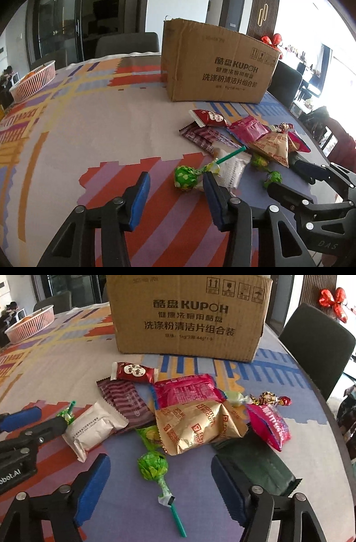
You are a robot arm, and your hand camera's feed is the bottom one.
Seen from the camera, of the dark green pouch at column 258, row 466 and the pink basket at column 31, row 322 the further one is the pink basket.
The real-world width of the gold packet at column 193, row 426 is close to 3.9 centimetres.
